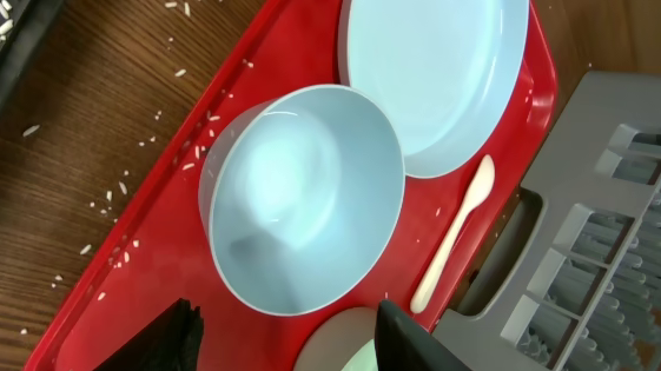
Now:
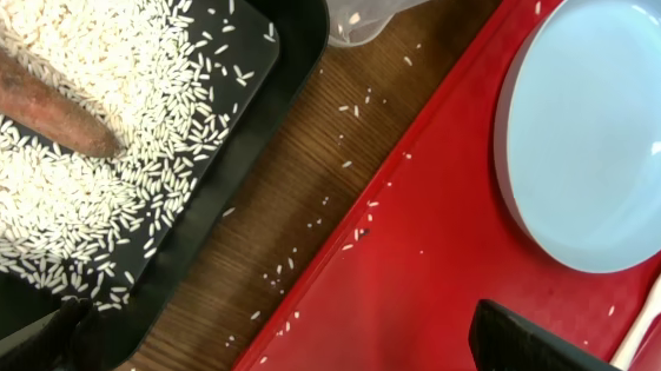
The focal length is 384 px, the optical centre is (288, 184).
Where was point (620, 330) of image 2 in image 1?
[443, 228]
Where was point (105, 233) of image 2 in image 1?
out of view
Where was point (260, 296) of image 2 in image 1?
[89, 227]
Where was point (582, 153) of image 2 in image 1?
[418, 68]
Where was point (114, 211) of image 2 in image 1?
out of view
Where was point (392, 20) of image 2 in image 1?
out of view
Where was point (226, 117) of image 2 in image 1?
[6, 4]
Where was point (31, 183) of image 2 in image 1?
out of view
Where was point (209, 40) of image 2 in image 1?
out of view
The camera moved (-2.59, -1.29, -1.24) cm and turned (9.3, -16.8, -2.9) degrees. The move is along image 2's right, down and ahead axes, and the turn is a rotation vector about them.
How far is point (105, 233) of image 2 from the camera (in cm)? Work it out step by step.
In image 1: out of view, so can't triangulate
Depth ≈ 18.0 cm
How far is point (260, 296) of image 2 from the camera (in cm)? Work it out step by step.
In image 1: (89, 227)
Lens distortion: small
With the camera's turn undone = (89, 227) rotated by (-9.3, 16.8, 2.9) degrees = (210, 278)
Parallax in x = 210 - 260 = -50 px
Pixels from centre = 210 - 288 = -78 px
Depth = (focal length * move right - pixels from centre * move ahead) / parallax = (384 * (-2.59) - (-78) * (-1.24)) / (-50) = (-994.56 - 96.72) / (-50) = -1091.28 / (-50) = 21.8 cm
